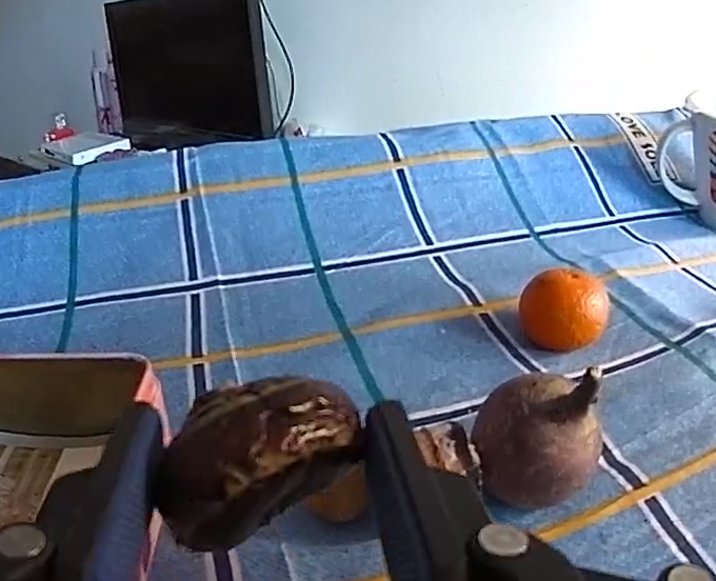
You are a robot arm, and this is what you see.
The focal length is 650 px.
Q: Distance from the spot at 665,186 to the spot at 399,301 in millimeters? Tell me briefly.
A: Close to 261mm.
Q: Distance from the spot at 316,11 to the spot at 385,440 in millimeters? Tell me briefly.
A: Close to 1678mm.
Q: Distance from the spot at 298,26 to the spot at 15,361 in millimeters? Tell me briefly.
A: Close to 1610mm.
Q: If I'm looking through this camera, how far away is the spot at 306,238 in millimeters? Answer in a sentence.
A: The camera is 418mm from the spot at 306,238.
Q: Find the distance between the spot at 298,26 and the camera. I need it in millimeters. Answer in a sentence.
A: That's 1659mm.
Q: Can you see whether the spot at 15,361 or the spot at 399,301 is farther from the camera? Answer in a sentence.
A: The more distant is the spot at 399,301.
